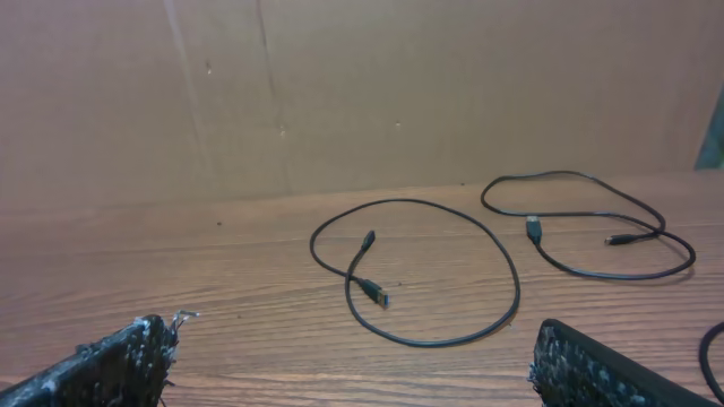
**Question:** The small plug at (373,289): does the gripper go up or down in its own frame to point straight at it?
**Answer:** down

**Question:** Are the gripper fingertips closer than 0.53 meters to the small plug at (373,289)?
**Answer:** yes

